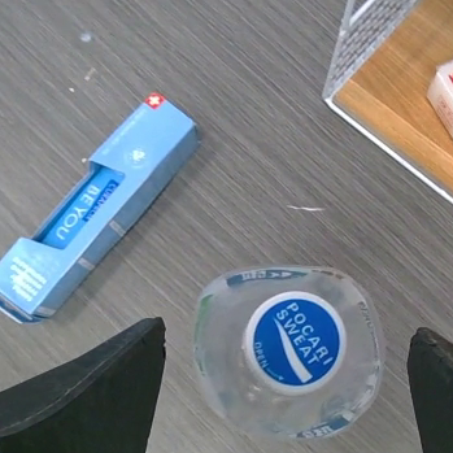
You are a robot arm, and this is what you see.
Question: What is the Euclidean distance from the gripper fingertips to the small blue box at (x=139, y=159)?
Answer: Around 219 millimetres

Question: How far do I shift left or right to line up with the blue label at (x=297, y=336)?
Answer: 4 millimetres to the right

Question: What's the distance to the blue label at (x=297, y=336) from the camera position?
Answer: Around 143 millimetres

